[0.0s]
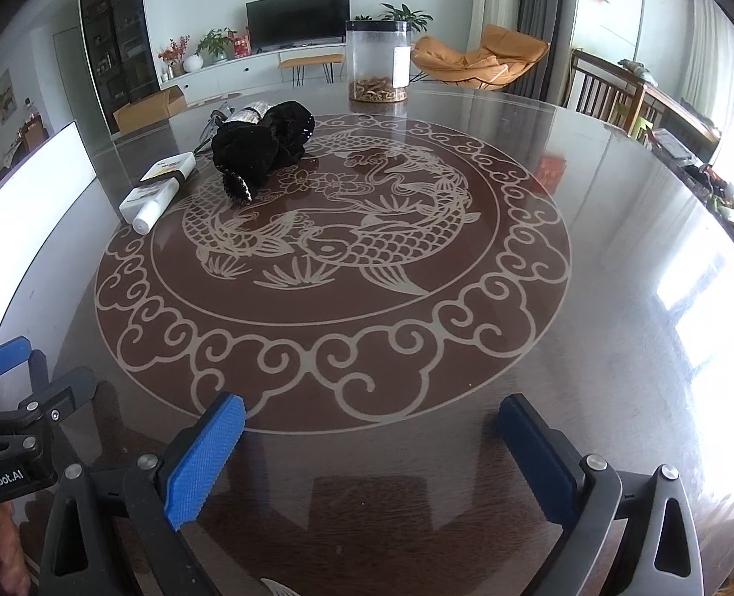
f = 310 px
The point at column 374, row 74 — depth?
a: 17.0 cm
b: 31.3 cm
b
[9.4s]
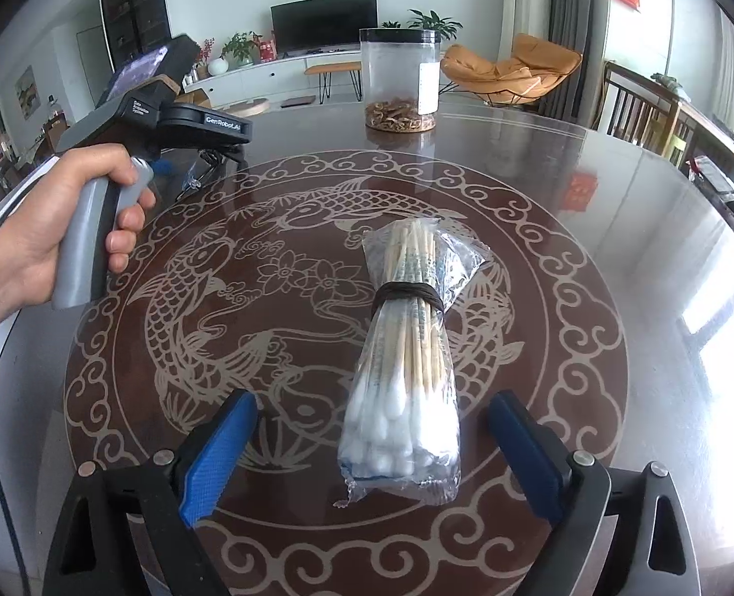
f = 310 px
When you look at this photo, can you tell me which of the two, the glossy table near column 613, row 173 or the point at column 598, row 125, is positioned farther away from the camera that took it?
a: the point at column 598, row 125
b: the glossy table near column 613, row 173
a
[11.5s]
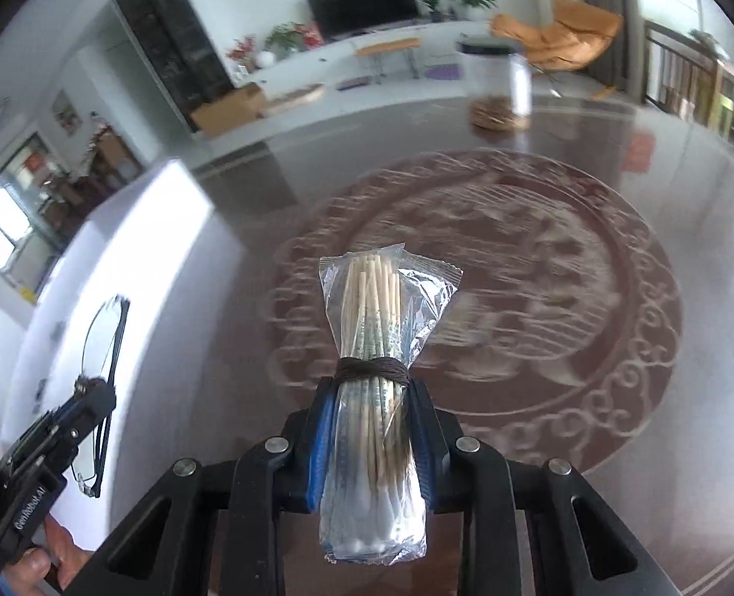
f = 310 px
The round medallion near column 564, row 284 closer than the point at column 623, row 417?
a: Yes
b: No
b
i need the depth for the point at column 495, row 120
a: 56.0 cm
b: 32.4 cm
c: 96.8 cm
b
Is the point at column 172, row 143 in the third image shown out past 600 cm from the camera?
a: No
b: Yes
a
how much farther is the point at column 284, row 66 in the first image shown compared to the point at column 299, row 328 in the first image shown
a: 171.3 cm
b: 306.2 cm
a
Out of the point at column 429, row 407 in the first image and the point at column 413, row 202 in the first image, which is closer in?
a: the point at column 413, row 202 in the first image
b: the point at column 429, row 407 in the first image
b
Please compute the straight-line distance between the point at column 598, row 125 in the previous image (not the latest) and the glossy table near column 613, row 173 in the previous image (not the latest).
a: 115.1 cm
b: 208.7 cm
b
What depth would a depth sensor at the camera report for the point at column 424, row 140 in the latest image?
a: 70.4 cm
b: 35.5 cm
b
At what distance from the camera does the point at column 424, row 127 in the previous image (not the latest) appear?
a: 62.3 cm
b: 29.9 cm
b
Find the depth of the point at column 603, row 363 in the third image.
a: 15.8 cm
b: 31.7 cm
a
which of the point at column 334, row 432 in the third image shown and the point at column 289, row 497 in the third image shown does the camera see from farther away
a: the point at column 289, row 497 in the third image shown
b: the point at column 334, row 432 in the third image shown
b
